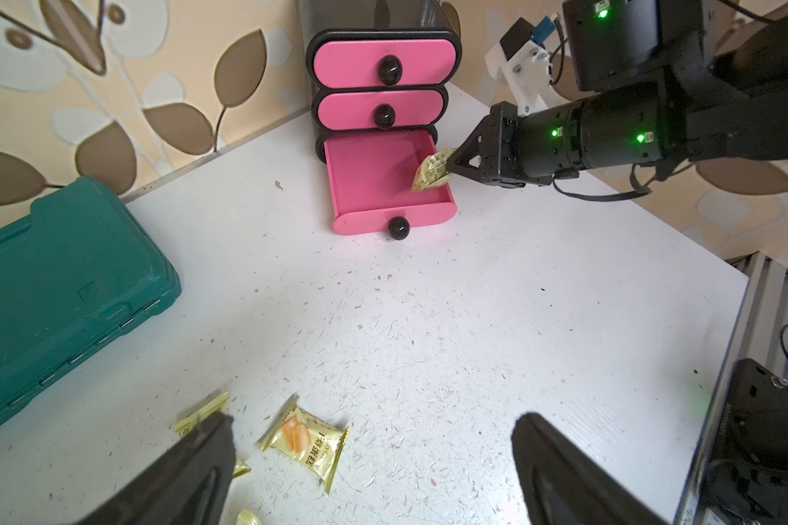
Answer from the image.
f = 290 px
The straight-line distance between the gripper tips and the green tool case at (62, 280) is 38 cm.
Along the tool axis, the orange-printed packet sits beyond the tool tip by 12 cm.
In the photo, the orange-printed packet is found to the left of the gripper.
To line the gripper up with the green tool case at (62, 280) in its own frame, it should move 32 cm left and 6 cm down.
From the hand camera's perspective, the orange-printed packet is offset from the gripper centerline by 18 cm down.
